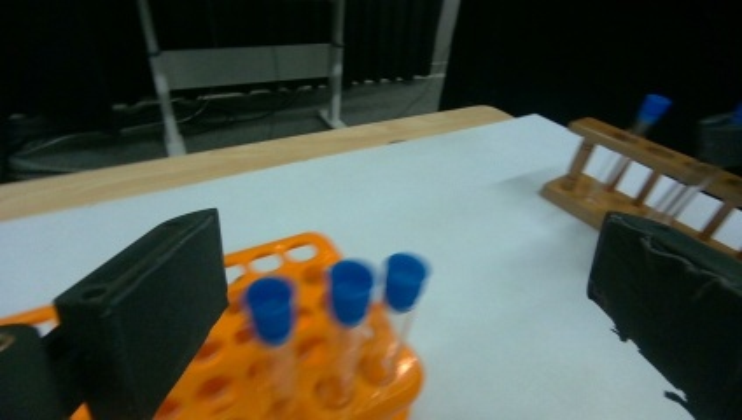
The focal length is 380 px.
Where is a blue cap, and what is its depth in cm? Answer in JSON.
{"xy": [266, 296], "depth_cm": 12.1}
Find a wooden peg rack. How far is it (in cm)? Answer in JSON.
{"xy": [576, 191], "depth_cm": 39.3}
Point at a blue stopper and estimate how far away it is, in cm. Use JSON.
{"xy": [350, 279], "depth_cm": 12.2}
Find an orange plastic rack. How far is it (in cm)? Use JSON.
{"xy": [219, 391], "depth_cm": 16.7}
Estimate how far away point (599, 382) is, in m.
0.238
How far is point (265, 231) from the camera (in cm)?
31.8
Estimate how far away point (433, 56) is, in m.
2.574
